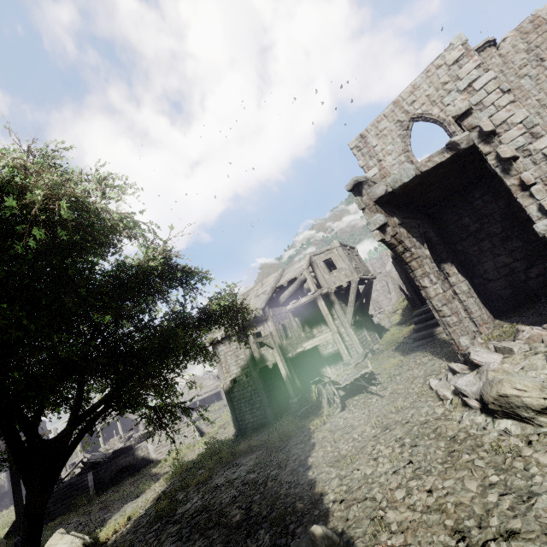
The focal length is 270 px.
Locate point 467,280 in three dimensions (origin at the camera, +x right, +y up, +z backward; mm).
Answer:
(7996, -300, -11297)

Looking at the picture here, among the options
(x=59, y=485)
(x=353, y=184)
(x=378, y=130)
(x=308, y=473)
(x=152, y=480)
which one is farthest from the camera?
(x=59, y=485)

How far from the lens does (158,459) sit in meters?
22.5

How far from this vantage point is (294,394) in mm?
14062

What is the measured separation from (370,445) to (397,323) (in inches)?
856

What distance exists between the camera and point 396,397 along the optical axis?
920 centimetres

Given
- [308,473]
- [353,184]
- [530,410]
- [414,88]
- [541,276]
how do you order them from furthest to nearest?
[414,88], [541,276], [353,184], [308,473], [530,410]

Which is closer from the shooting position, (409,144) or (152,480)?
(409,144)

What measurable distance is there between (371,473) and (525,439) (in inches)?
117

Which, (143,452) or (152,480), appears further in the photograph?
(143,452)

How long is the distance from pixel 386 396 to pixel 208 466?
29.2 ft

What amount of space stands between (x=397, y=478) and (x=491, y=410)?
2.23m

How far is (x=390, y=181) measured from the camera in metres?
8.58

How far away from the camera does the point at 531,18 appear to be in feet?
33.3

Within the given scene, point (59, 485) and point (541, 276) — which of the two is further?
point (59, 485)

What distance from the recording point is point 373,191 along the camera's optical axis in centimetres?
872

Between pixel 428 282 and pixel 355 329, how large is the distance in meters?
11.4

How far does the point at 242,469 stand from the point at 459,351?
29.1ft

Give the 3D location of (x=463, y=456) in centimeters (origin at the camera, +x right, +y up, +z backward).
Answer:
(347, -335, -500)

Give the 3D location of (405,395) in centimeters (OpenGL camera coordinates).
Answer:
(430, -397, -891)

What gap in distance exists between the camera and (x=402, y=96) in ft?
42.9

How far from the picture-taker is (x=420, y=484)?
495cm

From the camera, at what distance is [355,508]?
5234mm
